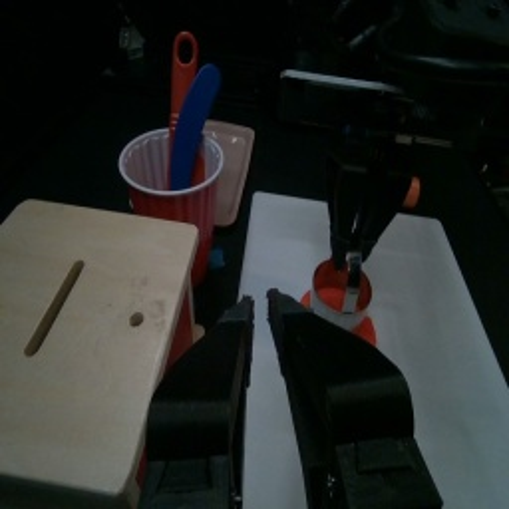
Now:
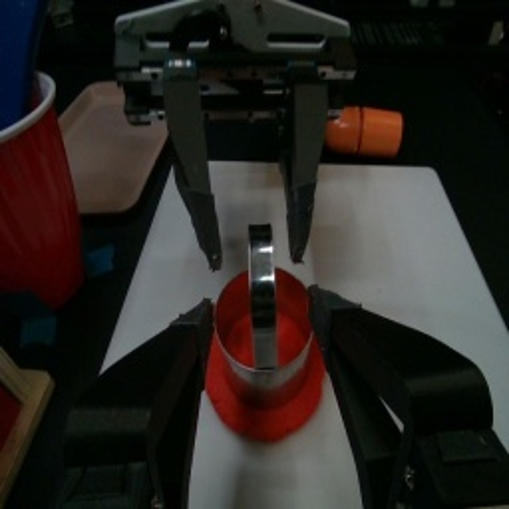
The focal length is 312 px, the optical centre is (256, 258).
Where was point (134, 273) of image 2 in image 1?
[241, 269]
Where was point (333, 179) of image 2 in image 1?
hidden
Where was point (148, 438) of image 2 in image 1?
on the gripper
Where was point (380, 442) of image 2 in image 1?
on the gripper
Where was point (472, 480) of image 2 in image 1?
on the gripper
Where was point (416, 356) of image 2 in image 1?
on the gripper
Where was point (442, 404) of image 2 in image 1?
on the gripper
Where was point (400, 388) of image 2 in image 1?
on the gripper
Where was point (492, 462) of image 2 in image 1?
on the gripper
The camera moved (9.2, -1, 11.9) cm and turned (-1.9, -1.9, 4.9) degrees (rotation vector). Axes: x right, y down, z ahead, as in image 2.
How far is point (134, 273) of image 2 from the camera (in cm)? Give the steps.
In image 1: (241, 269)
Lens distortion: small
With the camera's turn undone = (241, 269) rotated by (1.9, 1.9, -4.9) degrees = (252, 259)
Parallax in x = 252 - 134 = 118 px
Pixels from centre = 252 - 256 = -4 px
Depth = (focal length × move right - pixels from centre × move ahead) / parallax = (312 × 9.2 - (-4) × 11.9) / 118 = (2870.4 - (-47.6)) / 118 = 2918 / 118 = 24.7 cm
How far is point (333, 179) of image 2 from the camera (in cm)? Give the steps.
In image 1: hidden, so can't triangulate
Estimated depth ≈ 30.9 cm
